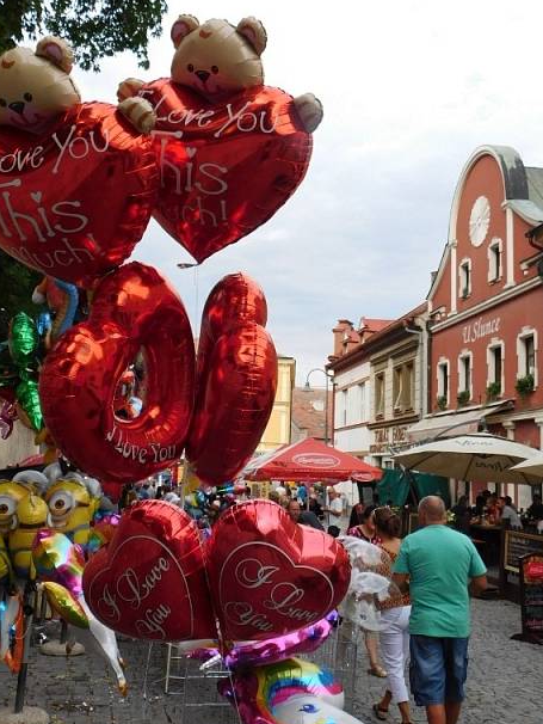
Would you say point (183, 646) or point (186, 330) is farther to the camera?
point (183, 646)

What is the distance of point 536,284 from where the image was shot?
21.4m

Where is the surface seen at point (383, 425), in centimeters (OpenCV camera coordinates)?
(480, 273, 3519)

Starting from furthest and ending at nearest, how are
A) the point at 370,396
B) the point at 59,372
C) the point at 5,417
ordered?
the point at 370,396
the point at 5,417
the point at 59,372

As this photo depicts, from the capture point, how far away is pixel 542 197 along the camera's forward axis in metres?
24.3

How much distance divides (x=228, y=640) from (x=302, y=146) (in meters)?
1.99

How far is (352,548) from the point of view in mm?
6107

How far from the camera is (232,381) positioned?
10.6 feet

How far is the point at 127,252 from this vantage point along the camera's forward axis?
338 cm

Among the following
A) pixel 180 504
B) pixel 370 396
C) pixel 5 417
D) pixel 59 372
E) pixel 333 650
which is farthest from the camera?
pixel 370 396

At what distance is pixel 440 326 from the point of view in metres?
28.6

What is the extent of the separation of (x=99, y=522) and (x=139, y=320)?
3.54 meters

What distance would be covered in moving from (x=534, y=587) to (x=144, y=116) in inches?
319

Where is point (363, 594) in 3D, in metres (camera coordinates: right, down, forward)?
(0.66, 1.66, 5.92)

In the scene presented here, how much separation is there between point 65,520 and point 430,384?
2485cm

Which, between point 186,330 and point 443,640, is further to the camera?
point 443,640

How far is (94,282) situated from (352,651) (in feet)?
12.6

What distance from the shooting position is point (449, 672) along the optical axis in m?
5.06

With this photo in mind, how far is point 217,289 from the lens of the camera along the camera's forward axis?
3.53 metres

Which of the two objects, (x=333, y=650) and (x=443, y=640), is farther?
(x=333, y=650)

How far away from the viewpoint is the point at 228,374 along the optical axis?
3241 mm

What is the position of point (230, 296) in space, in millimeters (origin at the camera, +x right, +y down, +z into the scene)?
(-170, -273, 3442)

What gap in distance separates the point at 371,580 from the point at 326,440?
42.3 metres
